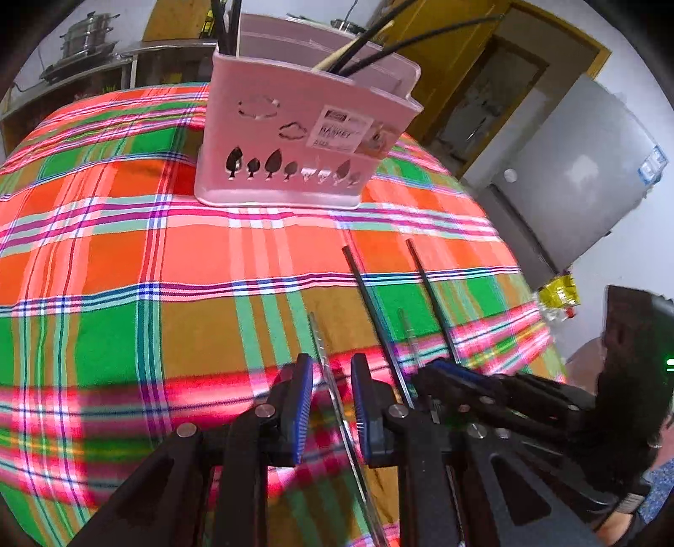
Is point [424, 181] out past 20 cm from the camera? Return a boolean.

True

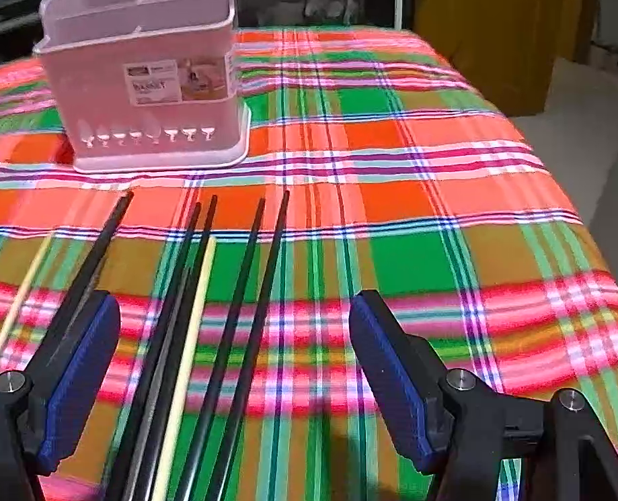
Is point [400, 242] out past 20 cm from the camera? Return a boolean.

True

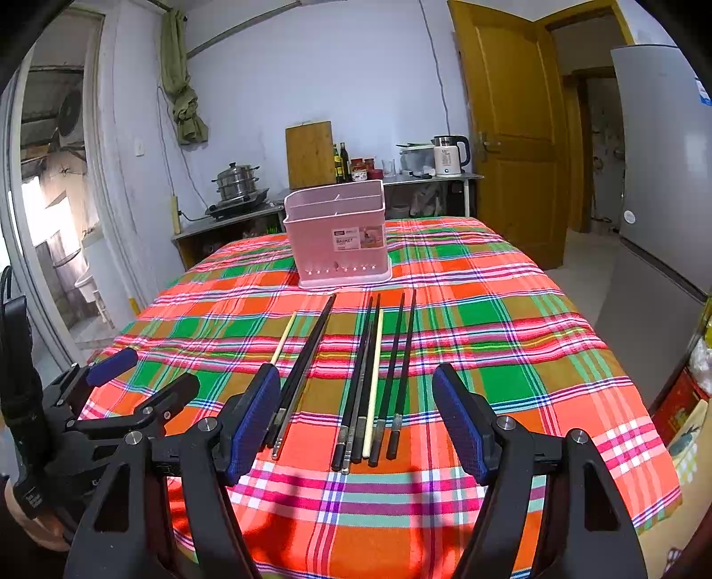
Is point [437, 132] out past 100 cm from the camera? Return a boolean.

True

